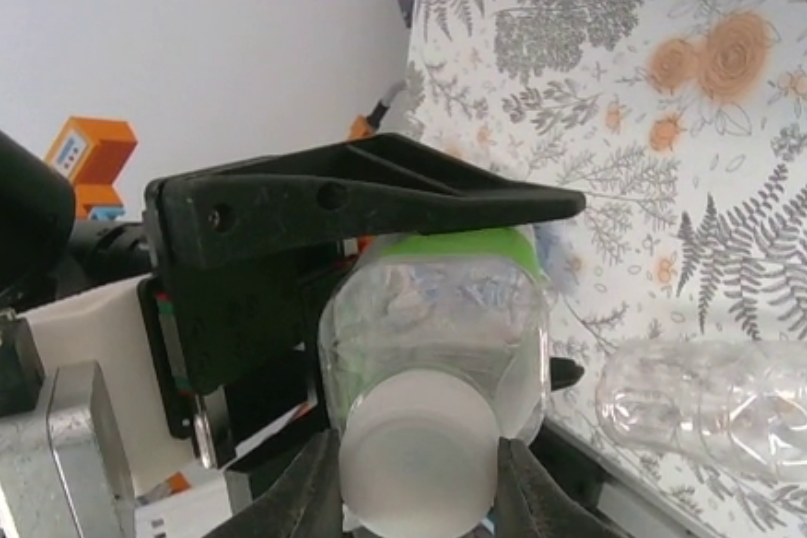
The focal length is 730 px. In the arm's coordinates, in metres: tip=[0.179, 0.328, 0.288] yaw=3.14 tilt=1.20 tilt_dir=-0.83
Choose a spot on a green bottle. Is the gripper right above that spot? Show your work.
Green bottle: pixel (439, 314)
Going straight down, the gripper lands at: (424, 449)
Offset right in the picture ≈ -0.027 m (measured parallel to the ground, though from here the point appears right of the landing spot)
Offset up in the picture ≈ 0.026 m
Picture right, in the arm's axes = (cos(yaw), sin(yaw)) = (cos(3.14), sin(3.14)) = (-1.000, 0.002)
Picture up, in the arm's axes = (-sin(yaw), cos(yaw)) = (-0.002, -1.000)
Move = offset right · picture right + offset up · picture up = -0.027 · (-1.000, 0.002) + 0.026 · (-0.002, -1.000) = (0.027, -0.026) m
Goal = tip + move = (0.179, 0.328) + (0.027, -0.026) = (0.206, 0.302) m
Length of the move = √(0.027² + (-0.026)²) = 0.037 m
Lined up (within 0.02 m)? 0.037 ≥ 0.02, so no
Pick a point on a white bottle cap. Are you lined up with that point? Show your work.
White bottle cap: pixel (417, 461)
Going straight down, the gripper lands at: (424, 449)
Offset right in the picture ≈ 0.005 m
Offset up in the picture ≈ -0.001 m
Picture right, in the arm's axes = (cos(yaw), sin(yaw)) = (cos(3.14), sin(3.14)) = (-1.000, 0.002)
Picture up, in the arm's axes = (-sin(yaw), cos(yaw)) = (-0.002, -1.000)
Move = offset right · picture right + offset up · picture up = 0.005 · (-1.000, 0.002) + (-0.001) · (-0.002, -1.000) = (-0.005, 0.001) m
Goal = tip + move = (0.179, 0.328) + (-0.005, 0.001) = (0.174, 0.329) m
Length of the move = √((-0.005)² + 0.001²) = 0.005 m
Lined up (within 0.02 m)? 0.005 < 0.02, so yes
